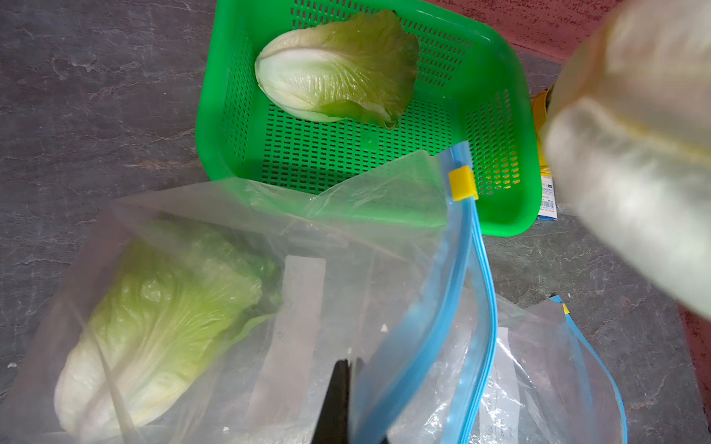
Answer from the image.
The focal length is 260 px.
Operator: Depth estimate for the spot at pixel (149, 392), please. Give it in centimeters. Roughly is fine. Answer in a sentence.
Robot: The camera sees the spot at pixel (149, 392) at a depth of 20 cm.
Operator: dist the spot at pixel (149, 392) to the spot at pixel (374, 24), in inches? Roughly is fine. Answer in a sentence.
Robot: The 3D distance between the spot at pixel (149, 392) and the spot at pixel (374, 24) comes to 15 in.
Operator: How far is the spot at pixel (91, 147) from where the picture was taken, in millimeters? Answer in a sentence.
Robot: The spot at pixel (91, 147) has a depth from the camera of 273 mm.
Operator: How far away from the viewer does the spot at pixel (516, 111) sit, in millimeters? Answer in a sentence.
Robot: The camera is separated from the spot at pixel (516, 111) by 350 mm.
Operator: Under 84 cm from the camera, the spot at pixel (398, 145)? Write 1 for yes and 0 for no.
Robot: 1
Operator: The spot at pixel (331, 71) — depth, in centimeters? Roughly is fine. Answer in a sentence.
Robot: Along the camera's viewing axis, the spot at pixel (331, 71) is 28 cm out.
